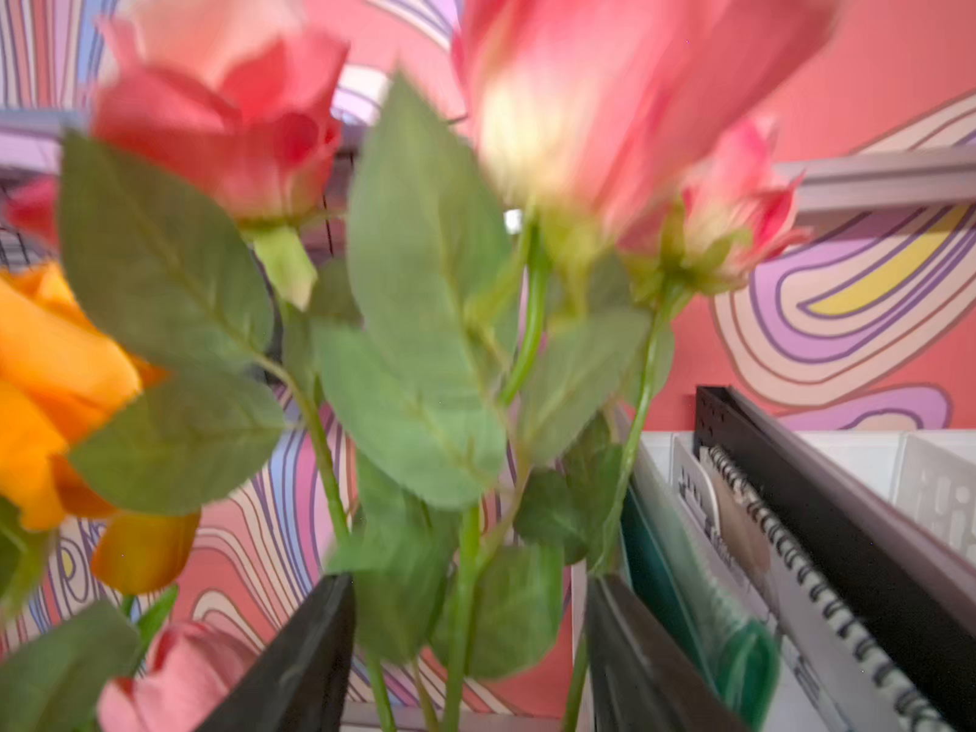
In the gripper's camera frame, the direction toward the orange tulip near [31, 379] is up.
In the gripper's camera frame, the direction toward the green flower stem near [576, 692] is down.
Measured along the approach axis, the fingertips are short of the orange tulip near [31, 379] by 2 cm.
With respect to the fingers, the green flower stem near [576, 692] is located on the right.
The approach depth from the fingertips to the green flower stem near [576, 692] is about 1 cm.
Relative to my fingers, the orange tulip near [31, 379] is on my left.
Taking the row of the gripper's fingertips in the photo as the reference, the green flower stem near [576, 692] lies below it.
